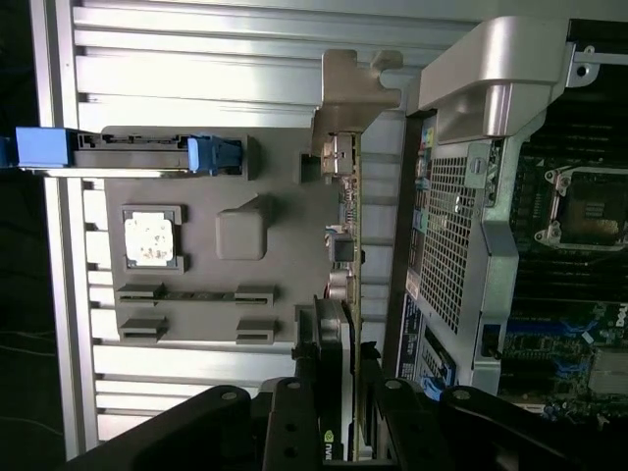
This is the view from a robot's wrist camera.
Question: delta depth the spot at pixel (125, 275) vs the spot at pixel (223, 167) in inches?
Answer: 4.3

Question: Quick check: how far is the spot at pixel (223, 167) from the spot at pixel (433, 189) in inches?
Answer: 6.4

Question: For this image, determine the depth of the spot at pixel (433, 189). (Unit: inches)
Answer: 12.0

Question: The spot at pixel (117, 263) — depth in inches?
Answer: 14.8

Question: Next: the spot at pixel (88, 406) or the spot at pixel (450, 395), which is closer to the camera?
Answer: spot at pixel (450, 395)

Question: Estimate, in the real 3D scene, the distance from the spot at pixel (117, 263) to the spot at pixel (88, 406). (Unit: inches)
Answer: 6.9

